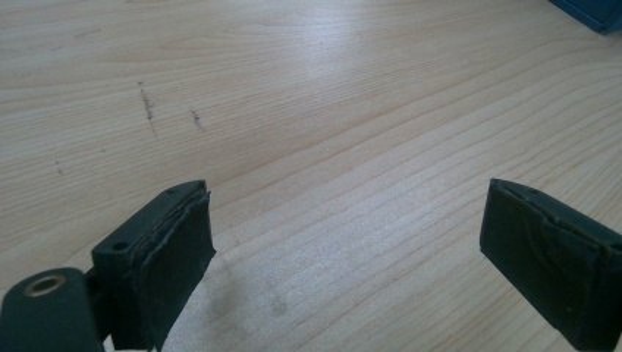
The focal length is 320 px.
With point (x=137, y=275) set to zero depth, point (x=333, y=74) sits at 5.0 in.
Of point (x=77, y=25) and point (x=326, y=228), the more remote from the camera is point (x=77, y=25).
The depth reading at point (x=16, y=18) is 7.5 in.
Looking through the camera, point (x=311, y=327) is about 4.6 in away.
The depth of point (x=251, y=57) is 7.5 in.
